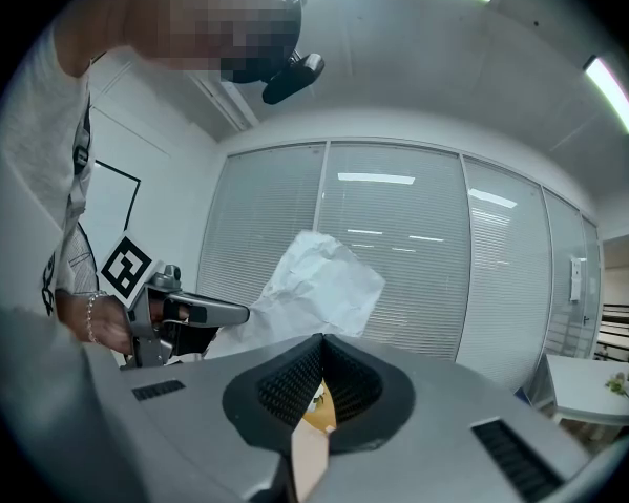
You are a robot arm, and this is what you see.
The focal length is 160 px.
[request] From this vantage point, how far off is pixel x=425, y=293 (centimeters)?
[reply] about 88.8 centimeters
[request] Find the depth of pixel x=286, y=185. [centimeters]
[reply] about 131.4 centimeters
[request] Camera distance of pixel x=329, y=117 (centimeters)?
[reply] about 133.7 centimeters
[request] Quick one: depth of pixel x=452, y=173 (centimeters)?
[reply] about 94.7 centimeters
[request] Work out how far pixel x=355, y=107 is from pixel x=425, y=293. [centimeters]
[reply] about 185.4 centimeters
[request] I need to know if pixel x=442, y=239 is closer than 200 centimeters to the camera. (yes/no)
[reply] yes
